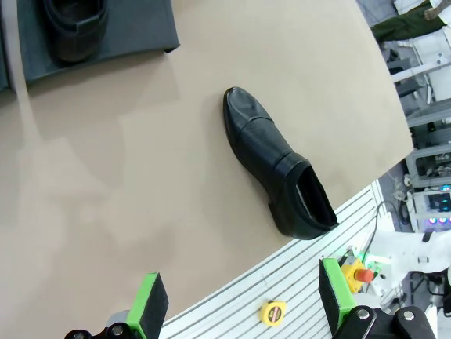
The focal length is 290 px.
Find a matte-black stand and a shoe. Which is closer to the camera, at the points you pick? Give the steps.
Matte-black stand: pixel (141, 27), depth ≈ 31.6 cm
Shoe: pixel (303, 213), depth ≈ 40.9 cm
Compare the depths: 31.6 < 40.9
Closer to the camera: matte-black stand
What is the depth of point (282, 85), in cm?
51.7
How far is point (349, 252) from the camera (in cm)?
77.1
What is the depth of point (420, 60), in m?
3.079
